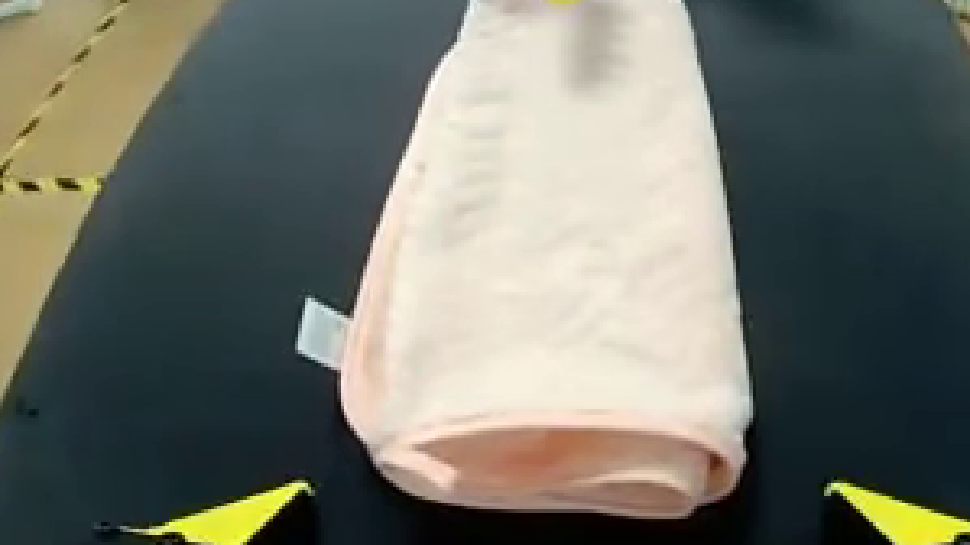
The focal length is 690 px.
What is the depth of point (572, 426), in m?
0.257
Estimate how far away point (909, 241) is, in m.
0.384
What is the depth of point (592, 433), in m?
0.258
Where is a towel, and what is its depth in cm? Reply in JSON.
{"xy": [543, 355], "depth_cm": 28.9}
